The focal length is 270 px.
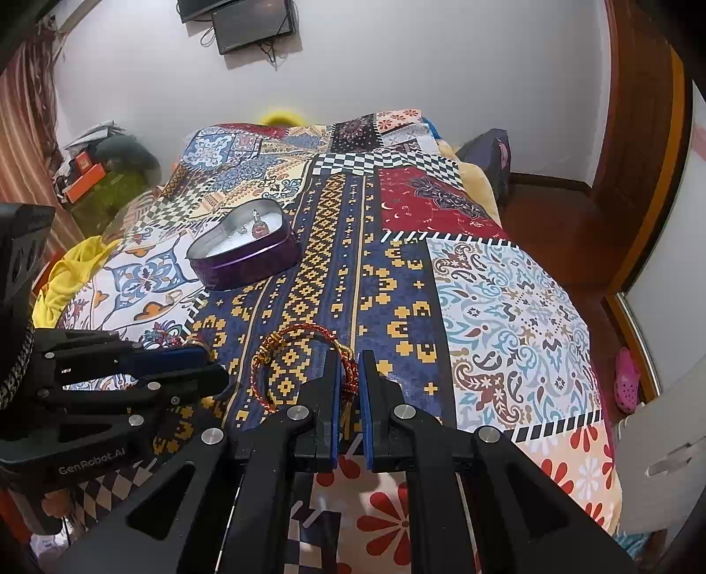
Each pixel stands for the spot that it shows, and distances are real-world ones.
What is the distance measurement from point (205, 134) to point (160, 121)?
110.6 centimetres

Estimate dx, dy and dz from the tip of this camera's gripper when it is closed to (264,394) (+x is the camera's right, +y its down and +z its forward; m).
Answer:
(-0.047, 0.022, 0.015)

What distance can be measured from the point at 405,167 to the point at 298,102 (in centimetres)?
118.8

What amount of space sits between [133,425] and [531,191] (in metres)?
1.981

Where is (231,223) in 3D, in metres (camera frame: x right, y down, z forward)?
(-0.114, -0.069, 0.253)

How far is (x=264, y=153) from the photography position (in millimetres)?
591

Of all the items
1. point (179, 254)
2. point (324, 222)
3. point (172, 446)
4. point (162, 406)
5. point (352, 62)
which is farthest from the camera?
point (352, 62)

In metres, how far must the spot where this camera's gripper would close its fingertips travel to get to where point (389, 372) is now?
0.024

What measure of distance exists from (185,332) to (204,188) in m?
0.297

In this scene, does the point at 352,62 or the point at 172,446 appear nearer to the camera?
the point at 172,446

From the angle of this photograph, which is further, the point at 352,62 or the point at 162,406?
the point at 352,62

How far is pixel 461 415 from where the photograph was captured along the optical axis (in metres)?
0.115

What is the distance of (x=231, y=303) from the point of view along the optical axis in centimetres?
20.1

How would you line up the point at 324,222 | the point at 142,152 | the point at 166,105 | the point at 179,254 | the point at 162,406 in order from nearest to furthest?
the point at 162,406, the point at 324,222, the point at 179,254, the point at 166,105, the point at 142,152

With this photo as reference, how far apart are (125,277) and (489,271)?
0.370m

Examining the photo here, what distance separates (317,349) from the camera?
154 mm

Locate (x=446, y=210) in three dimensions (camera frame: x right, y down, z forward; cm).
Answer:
(10.1, -8.0, 24.6)

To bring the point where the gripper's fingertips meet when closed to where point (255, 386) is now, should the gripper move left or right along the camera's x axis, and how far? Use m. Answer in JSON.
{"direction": "left", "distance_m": 0.054}

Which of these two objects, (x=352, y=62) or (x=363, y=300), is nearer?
(x=363, y=300)

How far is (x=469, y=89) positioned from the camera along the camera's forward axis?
1.036 metres

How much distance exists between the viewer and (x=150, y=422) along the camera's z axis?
0.081 m

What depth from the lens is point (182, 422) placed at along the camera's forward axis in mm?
131

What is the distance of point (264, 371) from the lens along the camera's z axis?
0.504 feet

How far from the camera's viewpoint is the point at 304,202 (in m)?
0.293

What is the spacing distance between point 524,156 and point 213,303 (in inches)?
72.68

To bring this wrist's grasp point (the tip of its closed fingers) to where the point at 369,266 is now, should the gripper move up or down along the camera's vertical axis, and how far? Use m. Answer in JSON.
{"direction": "up", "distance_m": 0.055}

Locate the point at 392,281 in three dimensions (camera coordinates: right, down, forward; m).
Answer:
(0.032, -0.007, 0.180)
